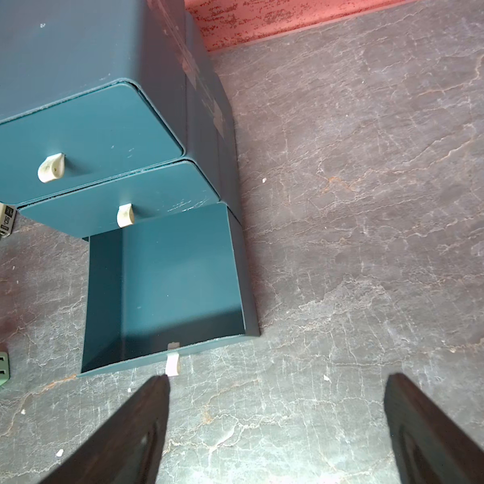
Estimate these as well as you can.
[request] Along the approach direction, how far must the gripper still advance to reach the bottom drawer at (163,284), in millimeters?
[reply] 236
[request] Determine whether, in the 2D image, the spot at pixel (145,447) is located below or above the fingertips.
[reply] below
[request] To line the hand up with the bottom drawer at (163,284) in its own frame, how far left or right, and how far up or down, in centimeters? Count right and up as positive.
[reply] [-15.0, -12.7]
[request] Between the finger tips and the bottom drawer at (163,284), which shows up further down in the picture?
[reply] the finger tips
